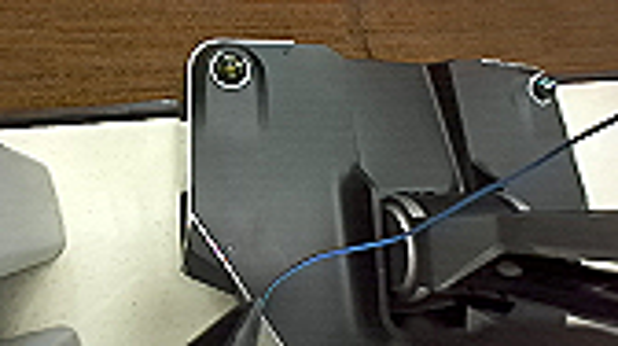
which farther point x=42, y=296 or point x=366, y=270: point x=42, y=296
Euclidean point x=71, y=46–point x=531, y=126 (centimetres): 90.1
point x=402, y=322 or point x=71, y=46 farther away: point x=71, y=46
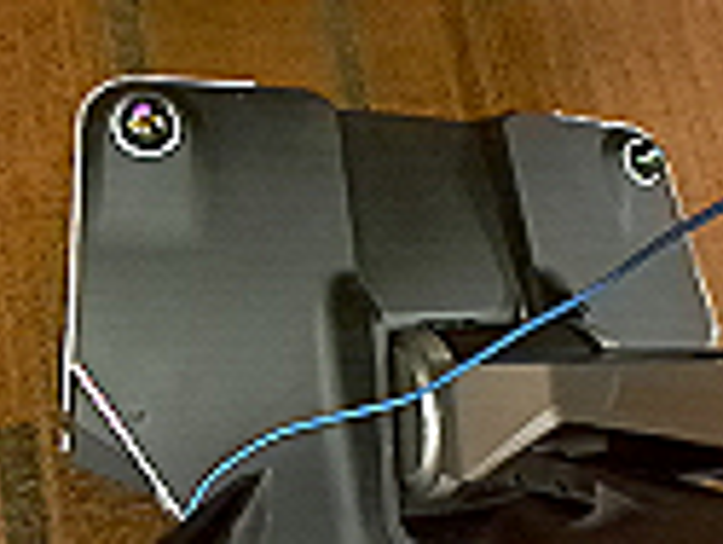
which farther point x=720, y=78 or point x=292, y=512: point x=720, y=78
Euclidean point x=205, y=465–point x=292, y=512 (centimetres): 7.2
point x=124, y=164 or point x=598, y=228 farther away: point x=598, y=228
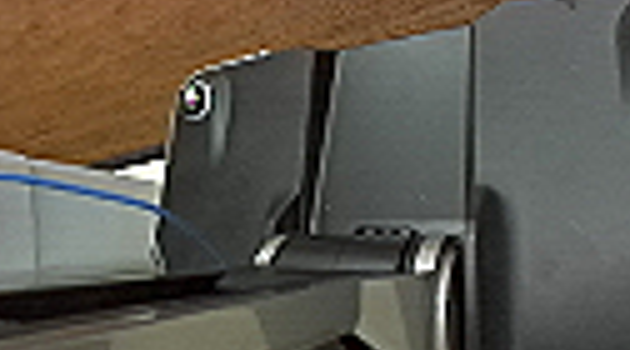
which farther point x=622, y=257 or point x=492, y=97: point x=492, y=97
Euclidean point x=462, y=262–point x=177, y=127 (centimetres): 42.9
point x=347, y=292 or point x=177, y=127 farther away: point x=177, y=127
